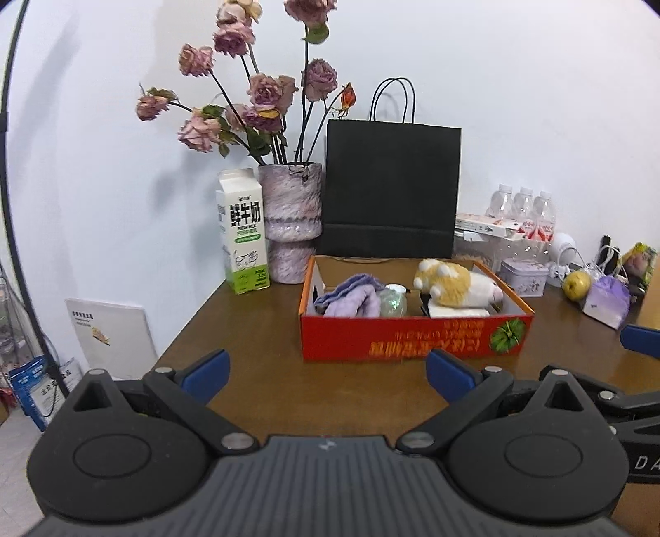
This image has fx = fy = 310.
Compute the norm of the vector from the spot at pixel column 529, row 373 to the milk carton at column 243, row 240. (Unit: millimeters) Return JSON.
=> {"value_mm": 526}
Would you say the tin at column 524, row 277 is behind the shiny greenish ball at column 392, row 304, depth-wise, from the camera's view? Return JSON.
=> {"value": true}
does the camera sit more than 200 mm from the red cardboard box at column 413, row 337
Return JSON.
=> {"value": true}
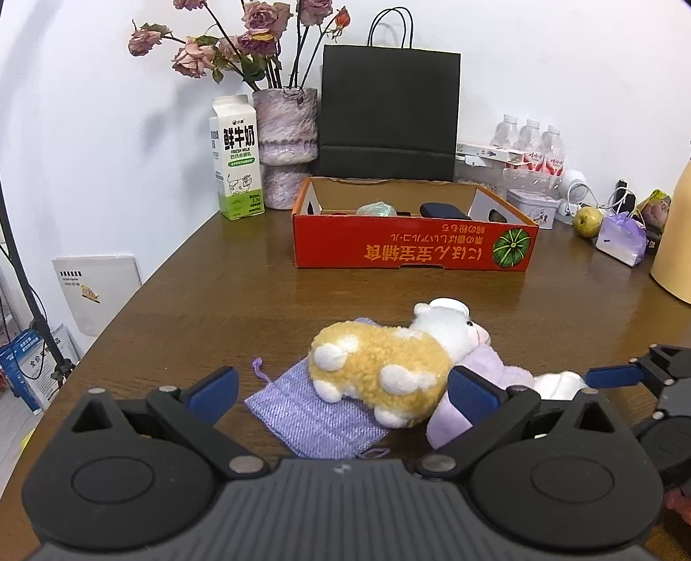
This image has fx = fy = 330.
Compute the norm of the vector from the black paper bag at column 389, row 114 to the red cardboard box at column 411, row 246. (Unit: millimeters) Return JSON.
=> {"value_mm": 296}
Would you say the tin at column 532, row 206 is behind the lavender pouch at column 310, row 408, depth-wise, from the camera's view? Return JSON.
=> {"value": true}
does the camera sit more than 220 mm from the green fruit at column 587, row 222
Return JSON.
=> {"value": true}
